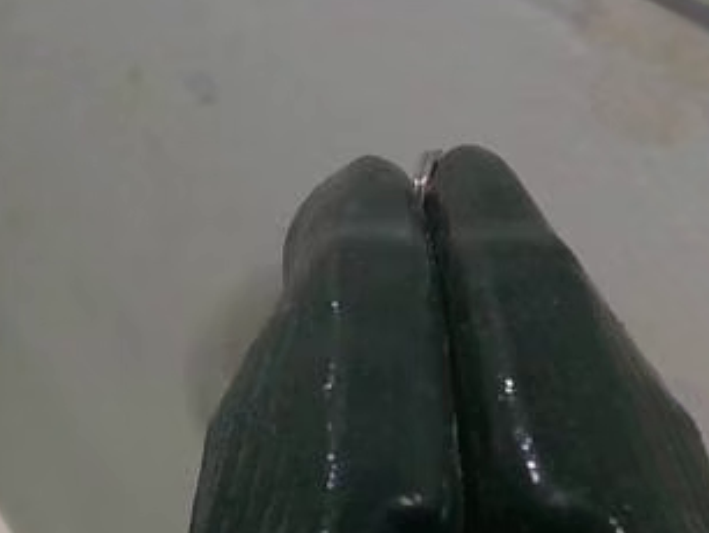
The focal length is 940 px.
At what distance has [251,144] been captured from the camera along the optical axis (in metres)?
0.497

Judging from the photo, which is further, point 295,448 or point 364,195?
point 364,195

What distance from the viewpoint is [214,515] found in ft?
0.202

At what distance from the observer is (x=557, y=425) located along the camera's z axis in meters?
0.063

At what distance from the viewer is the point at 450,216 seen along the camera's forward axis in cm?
8.2

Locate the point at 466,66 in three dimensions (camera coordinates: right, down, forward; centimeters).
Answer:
(4.6, -8.2, 37.4)

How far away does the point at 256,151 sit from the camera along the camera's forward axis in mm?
495

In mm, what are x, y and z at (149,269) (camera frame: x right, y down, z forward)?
(-134, 1, 615)

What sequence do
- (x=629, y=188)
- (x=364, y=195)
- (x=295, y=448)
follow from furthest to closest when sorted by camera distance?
(x=629, y=188), (x=364, y=195), (x=295, y=448)

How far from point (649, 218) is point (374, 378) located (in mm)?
287

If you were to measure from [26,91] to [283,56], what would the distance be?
0.324 meters

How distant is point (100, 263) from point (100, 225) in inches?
1.16

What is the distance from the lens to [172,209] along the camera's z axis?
57.4 centimetres

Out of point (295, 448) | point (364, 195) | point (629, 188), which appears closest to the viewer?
point (295, 448)

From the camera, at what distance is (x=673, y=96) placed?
0.312 m

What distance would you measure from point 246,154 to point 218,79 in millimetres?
44

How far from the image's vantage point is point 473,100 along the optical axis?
376 mm

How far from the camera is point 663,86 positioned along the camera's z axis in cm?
31.4

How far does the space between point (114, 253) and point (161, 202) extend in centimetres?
8.6

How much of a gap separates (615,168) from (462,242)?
27.5 centimetres

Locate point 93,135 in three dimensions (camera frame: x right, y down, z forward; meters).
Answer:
(-0.179, -0.090, 0.631)

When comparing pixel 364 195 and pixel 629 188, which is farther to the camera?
pixel 629 188

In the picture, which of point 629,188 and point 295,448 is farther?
point 629,188
